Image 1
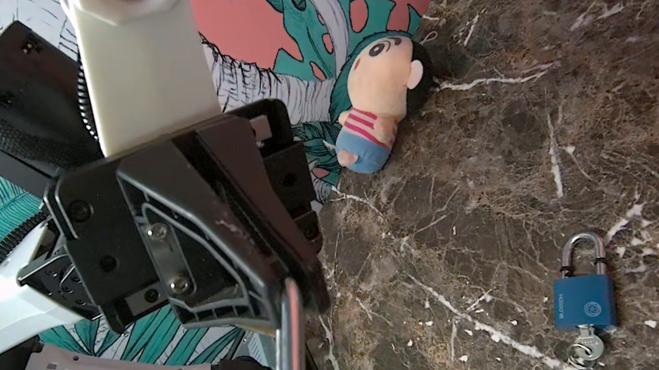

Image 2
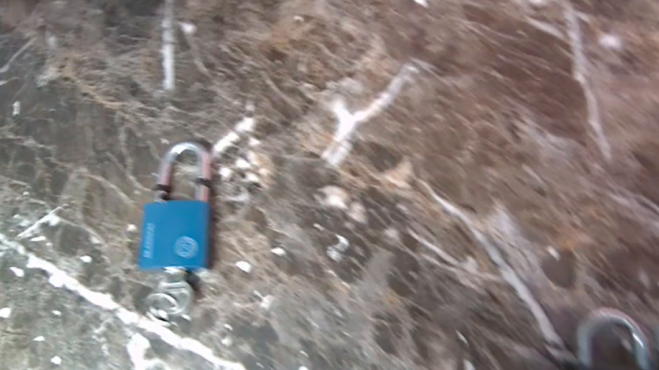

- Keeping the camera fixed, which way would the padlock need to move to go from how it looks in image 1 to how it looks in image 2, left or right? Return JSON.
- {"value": "left"}
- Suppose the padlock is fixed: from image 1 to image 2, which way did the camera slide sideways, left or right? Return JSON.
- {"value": "right"}
